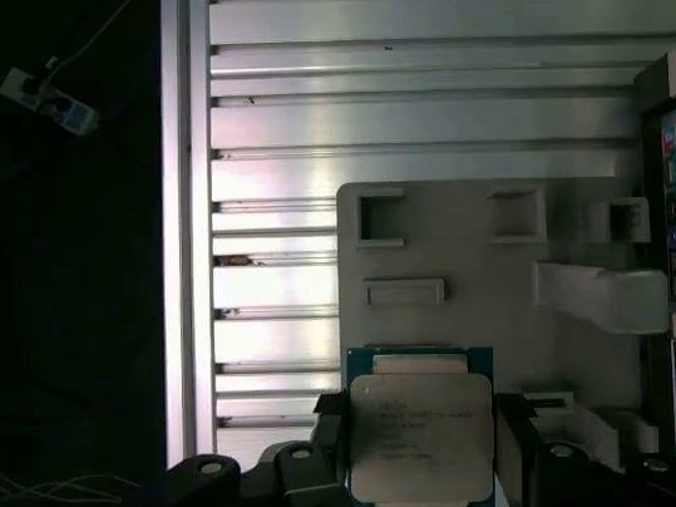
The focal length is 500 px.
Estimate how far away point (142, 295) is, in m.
1.170
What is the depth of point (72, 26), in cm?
119.7
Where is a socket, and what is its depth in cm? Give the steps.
Position in the image: (79, 119)
Endpoints: (5, 78), (94, 127)
Span in pixels = √((94 − 5)² + (127 − 78)²) = 102 px
Actual span ≈ 23.4 cm
Distance from the camera = focal length × actual span ÷ span in pixels = 500 × 23.4 ÷ 102 = 114.7 cm
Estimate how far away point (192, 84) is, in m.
0.371
